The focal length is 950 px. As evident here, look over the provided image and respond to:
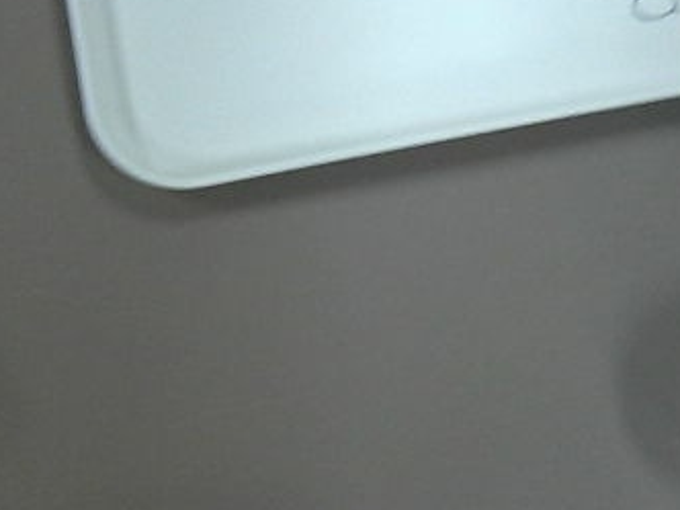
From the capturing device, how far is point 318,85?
0.355m

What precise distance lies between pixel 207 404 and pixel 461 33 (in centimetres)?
16.9

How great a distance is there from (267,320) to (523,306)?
9.4 centimetres

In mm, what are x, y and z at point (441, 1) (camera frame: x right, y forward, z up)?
(39, 368, 99)

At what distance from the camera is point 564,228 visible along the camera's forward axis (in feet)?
1.171

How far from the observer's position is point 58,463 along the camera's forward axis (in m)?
0.320

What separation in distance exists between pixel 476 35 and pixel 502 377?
132 mm

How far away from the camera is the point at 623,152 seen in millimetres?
366

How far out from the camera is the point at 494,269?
1.150 ft

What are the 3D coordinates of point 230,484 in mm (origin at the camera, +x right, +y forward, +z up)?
(-37, 325, -77)

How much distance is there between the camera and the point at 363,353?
0.339 meters

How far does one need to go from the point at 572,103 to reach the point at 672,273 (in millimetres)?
76

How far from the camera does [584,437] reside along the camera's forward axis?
0.342 m

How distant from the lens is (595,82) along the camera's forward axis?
36.8cm

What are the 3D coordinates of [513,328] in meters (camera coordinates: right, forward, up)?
(0.063, 0.347, -0.027)

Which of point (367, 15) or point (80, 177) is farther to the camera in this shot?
point (367, 15)

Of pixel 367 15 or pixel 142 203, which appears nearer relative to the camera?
pixel 142 203

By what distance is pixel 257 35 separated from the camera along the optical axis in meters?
0.356

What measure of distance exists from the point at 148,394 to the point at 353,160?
0.362 ft

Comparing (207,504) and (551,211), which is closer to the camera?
(207,504)

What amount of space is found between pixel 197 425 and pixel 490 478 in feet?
0.340
